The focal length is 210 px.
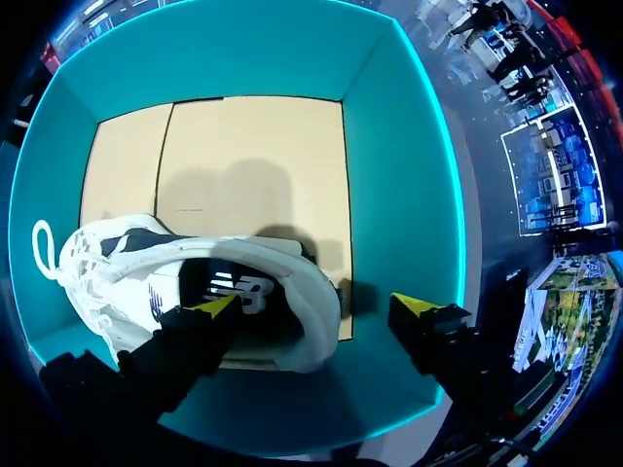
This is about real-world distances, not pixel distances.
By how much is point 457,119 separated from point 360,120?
30.8 cm

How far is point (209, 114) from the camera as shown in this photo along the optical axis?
7.36 inches

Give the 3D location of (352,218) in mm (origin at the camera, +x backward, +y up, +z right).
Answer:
(-210, 7, 41)

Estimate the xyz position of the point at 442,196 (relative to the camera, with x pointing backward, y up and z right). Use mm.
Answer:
(-95, 16, 69)

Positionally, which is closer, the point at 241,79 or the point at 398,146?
the point at 398,146

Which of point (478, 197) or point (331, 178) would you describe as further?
point (478, 197)

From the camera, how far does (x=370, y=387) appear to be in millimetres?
113

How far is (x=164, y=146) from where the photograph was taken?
0.567ft

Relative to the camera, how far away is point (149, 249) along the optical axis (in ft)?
0.277

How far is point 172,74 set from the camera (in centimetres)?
13.1

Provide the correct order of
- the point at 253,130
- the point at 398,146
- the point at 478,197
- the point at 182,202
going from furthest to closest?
the point at 478,197
the point at 253,130
the point at 182,202
the point at 398,146

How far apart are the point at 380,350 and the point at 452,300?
97 millimetres

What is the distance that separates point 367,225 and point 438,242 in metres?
0.087

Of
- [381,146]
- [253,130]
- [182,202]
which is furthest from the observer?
[253,130]

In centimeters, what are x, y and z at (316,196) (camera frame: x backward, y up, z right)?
(-21.0, 3.0, 0.4)

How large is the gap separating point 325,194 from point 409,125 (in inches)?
4.54

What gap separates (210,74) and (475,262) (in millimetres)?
471

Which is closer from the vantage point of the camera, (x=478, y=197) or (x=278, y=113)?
(x=278, y=113)

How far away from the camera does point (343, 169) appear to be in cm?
21.9

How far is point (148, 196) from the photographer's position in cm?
16.6

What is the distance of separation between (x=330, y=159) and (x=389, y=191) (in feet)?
0.306

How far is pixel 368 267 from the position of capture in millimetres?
179

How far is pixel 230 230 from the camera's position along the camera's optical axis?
18.8 centimetres
